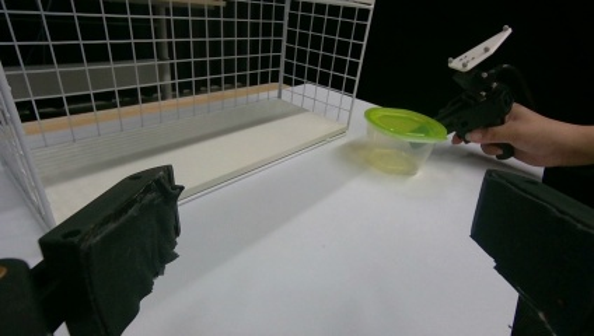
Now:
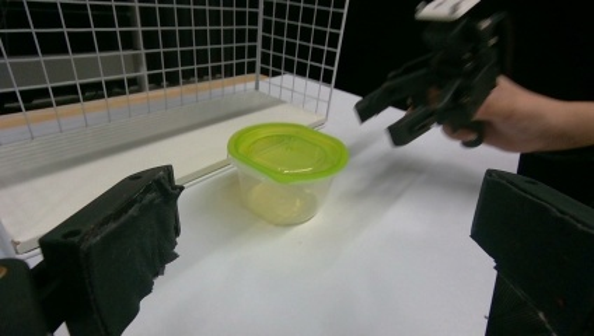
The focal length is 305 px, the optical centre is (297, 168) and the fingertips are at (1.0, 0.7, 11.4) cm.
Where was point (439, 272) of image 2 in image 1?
[456, 277]
